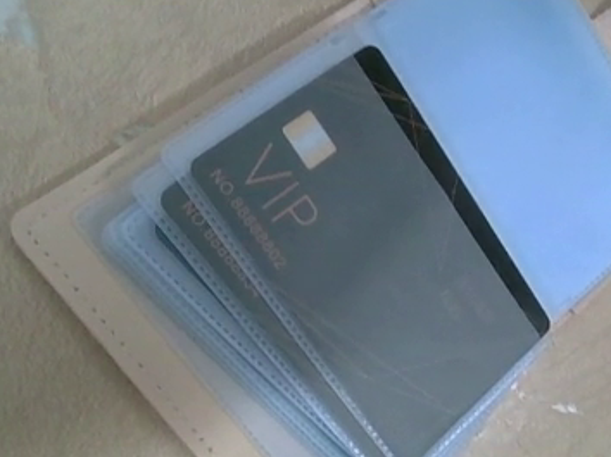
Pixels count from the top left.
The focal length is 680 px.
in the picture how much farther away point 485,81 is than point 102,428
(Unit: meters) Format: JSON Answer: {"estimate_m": 0.034}
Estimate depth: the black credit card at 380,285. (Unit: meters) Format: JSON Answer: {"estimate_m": 0.160}
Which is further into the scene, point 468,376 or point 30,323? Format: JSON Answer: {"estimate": "point 468,376"}
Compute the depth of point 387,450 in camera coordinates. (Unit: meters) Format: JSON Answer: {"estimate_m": 0.158}
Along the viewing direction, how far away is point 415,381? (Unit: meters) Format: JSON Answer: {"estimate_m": 0.162}
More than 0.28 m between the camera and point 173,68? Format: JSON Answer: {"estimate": false}
